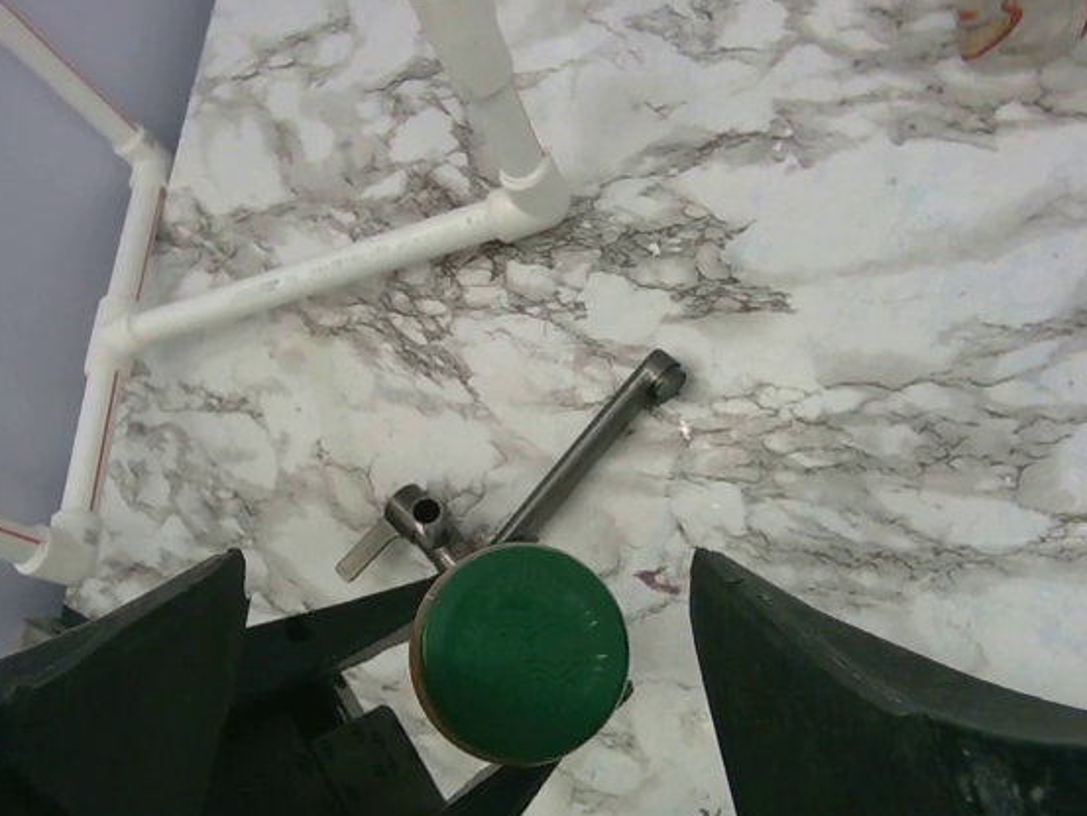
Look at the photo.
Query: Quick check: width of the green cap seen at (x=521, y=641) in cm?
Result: 4.9
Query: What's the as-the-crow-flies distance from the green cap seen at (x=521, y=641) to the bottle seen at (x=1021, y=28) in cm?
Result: 39.5
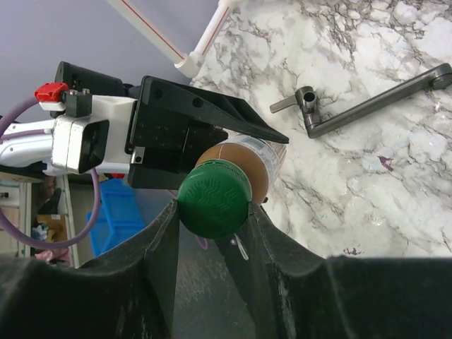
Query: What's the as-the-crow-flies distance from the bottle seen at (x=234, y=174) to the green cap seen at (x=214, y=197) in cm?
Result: 1.6
